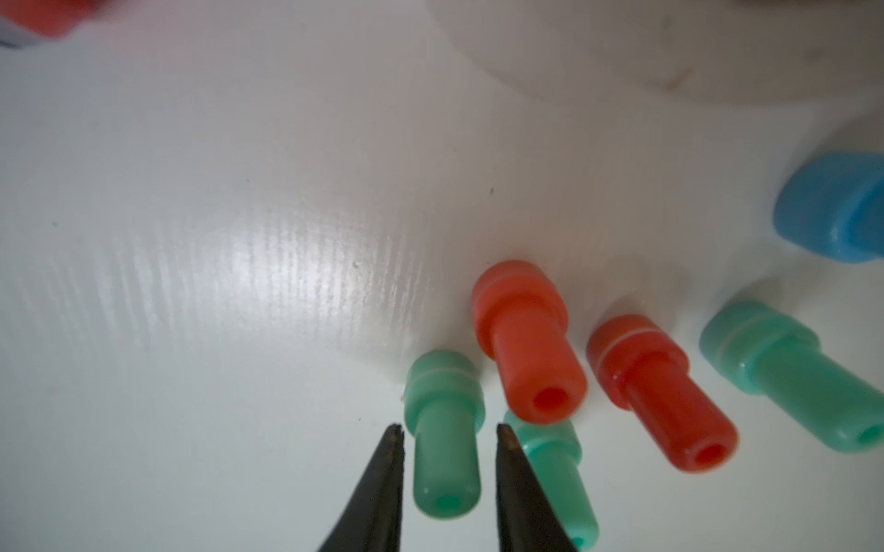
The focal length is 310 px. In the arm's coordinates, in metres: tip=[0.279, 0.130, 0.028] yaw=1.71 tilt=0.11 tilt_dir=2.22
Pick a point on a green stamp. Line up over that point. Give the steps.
Green stamp: at (444, 454)
Going straight down, the gripper lands at: (451, 446)
Gap right in the picture ≈ -0.003 m
Gap up in the picture ≈ 0.009 m (as if seen from straight overhead; perspective puts the point's pixel below the landing spot)
Picture right, in the arm's axes = (cos(yaw), sin(yaw)) = (cos(1.71), sin(1.71)) = (-0.139, 0.990)
Picture up, in the arm's axes = (-sin(yaw), cos(yaw)) = (-0.990, -0.139)
Move = gap right × picture right + gap up × picture up = -0.003 × (-0.139, 0.990) + 0.009 × (-0.990, -0.139) = (-0.008, -0.004) m
New position = tip + move = (0.279, 0.130) + (-0.008, -0.004) = (0.271, 0.126) m
Length of the move = √((-0.008)² + (-0.004)²) = 0.009 m
Lined up to begin with (within 0.02 m)? 0.009 < 0.02, so yes
